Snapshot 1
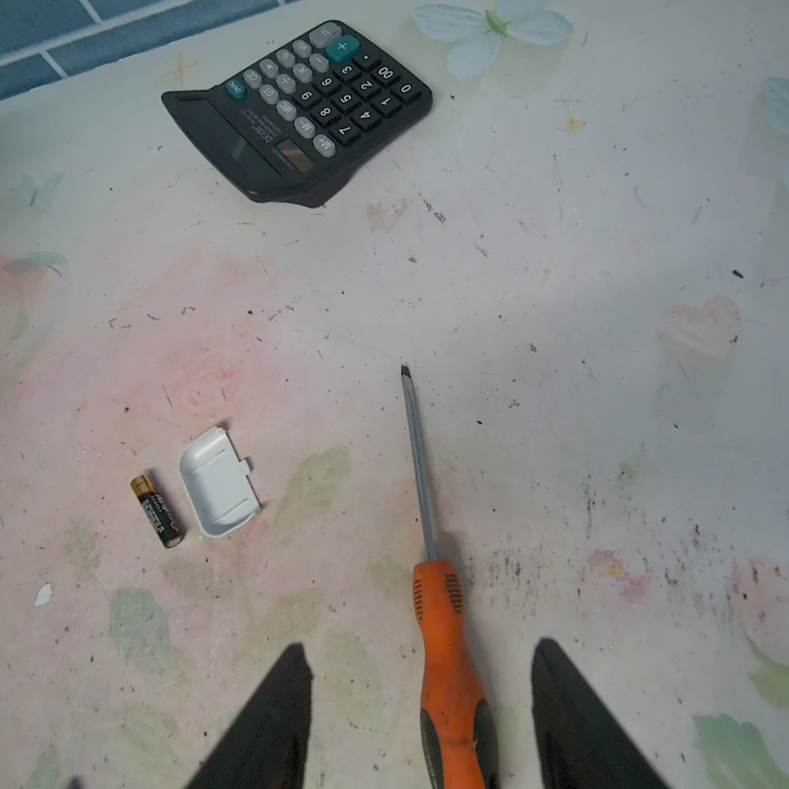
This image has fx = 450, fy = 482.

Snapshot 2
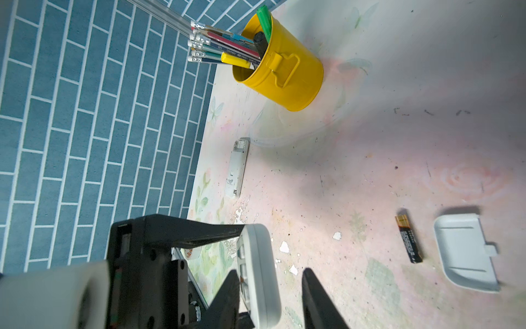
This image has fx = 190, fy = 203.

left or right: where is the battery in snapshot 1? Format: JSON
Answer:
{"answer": "left"}
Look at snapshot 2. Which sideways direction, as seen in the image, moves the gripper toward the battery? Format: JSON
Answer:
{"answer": "right"}
